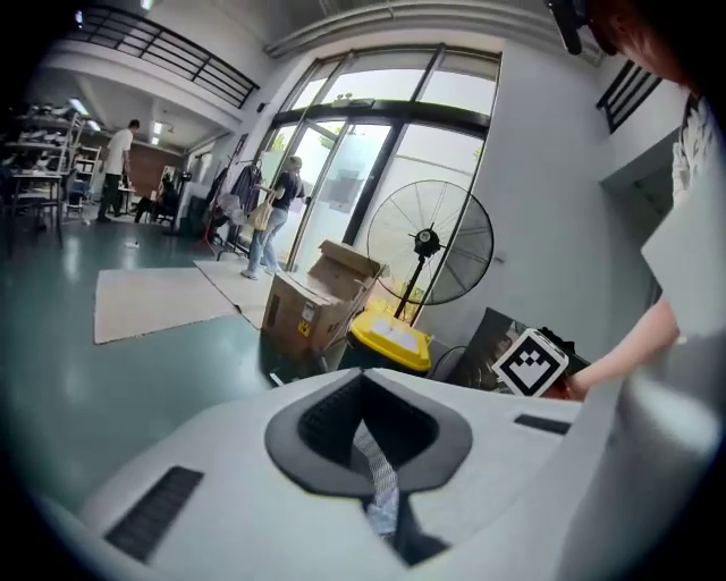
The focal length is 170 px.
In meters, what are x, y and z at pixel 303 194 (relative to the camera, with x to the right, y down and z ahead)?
(-0.768, -1.189, 1.999)

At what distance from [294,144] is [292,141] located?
0.286ft

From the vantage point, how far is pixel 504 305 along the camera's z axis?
1074 mm

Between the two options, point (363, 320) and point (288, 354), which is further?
point (288, 354)

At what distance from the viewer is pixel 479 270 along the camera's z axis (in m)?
0.86

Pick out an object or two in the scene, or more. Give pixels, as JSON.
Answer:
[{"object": "cloth", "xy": [378, 482]}]

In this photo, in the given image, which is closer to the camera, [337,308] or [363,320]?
[363,320]

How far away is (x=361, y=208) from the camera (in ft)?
5.78

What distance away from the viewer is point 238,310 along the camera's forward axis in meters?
1.26

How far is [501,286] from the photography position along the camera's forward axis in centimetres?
107.5

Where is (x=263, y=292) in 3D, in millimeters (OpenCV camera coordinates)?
(-1089, 65, 1732)

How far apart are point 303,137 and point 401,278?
2656 mm

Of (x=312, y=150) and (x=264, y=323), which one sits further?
(x=312, y=150)

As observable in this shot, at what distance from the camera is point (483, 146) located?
1.24 meters

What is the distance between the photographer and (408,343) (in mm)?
726

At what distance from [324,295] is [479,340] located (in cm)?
99.3

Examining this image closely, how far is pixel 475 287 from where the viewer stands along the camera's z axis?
3.780 ft

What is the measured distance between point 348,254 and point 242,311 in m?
1.01
